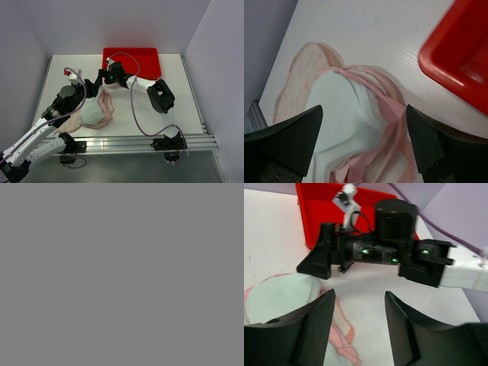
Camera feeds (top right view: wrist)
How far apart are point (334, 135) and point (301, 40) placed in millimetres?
307

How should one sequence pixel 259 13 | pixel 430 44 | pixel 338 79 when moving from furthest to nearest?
pixel 259 13, pixel 338 79, pixel 430 44

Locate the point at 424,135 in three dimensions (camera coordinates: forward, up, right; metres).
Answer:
(0.099, -0.029, 0.039)

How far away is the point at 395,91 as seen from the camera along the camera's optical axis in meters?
0.216

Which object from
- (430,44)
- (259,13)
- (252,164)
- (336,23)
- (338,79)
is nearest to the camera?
(252,164)

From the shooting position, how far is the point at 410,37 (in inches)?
8.84

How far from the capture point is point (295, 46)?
1.374 feet

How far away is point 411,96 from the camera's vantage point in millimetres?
217

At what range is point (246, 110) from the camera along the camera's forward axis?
0.579m

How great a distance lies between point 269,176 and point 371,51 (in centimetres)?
22.8

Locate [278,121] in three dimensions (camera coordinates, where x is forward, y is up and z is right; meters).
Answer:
(0.438, -0.086, -0.253)

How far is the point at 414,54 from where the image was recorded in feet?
0.717

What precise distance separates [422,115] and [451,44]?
0.245 ft

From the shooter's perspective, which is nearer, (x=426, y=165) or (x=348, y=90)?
(x=426, y=165)

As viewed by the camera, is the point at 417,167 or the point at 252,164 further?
the point at 417,167

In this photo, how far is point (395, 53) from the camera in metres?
0.237

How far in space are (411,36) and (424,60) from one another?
0.349ft

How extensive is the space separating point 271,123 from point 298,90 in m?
0.201

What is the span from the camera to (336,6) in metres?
0.330

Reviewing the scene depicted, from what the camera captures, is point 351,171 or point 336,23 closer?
point 351,171

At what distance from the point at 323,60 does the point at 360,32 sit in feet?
0.296

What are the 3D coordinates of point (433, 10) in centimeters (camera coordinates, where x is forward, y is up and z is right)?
(20.7, 11.4, 9.5)

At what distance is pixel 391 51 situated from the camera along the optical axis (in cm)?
24.2
